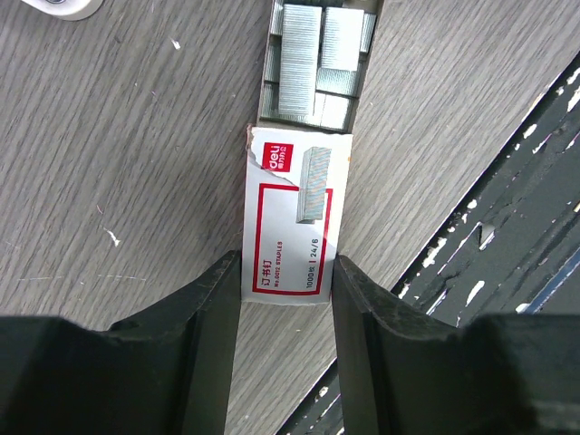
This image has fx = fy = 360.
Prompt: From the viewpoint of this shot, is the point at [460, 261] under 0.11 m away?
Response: No.

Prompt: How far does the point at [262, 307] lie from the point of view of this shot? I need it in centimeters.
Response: 15.9 cm.

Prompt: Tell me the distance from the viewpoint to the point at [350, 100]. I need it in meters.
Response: 0.123 m.

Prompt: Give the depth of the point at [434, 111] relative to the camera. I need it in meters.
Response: 0.139 m.

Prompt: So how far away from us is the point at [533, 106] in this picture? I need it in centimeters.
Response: 14.1 cm.

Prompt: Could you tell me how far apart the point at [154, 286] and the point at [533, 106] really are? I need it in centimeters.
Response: 17.3 cm.

